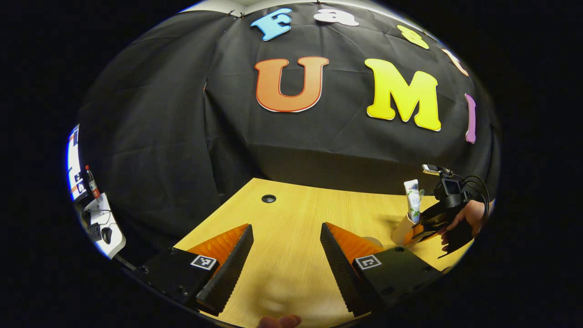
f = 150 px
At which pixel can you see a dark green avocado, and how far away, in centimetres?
I can't spot any dark green avocado.
